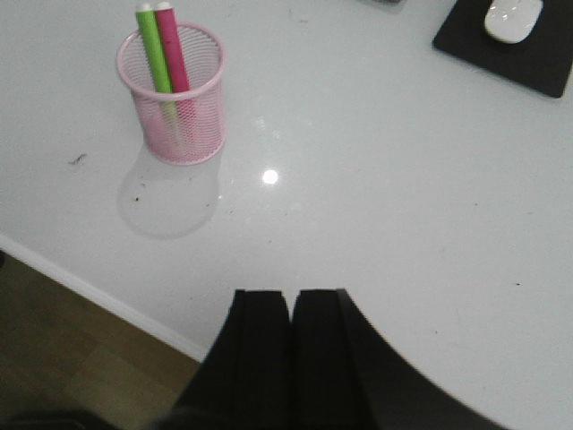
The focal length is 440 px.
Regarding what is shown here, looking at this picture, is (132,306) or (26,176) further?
(26,176)

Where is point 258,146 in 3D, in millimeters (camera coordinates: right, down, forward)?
(-26, -60, 455)

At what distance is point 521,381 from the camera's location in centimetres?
36.0

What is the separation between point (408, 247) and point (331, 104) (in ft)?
0.599

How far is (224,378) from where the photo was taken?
0.269ft

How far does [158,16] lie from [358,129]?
0.227 meters

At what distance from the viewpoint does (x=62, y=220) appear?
0.399m

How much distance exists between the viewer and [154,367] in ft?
3.658

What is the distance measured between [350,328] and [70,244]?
1.165 ft

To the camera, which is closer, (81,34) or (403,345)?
(403,345)

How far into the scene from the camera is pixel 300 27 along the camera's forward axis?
0.549 metres

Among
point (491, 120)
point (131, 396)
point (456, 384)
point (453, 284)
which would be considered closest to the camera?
point (456, 384)

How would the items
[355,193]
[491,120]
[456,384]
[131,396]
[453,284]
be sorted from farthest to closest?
[131,396]
[491,120]
[355,193]
[453,284]
[456,384]

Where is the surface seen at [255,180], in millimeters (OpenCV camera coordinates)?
(-28, -24, 435)

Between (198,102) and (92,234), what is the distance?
15.2cm

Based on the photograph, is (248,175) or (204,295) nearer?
(204,295)

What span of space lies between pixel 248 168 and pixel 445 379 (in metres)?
0.255

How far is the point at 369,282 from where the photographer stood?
0.391 metres

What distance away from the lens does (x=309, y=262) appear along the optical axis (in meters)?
0.396

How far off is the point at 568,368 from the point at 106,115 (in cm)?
48.6

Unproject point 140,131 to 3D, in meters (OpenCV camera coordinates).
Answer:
(-0.147, -0.075, 0.453)

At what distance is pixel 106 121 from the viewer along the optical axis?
45.6cm

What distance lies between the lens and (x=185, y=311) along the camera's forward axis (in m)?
0.368
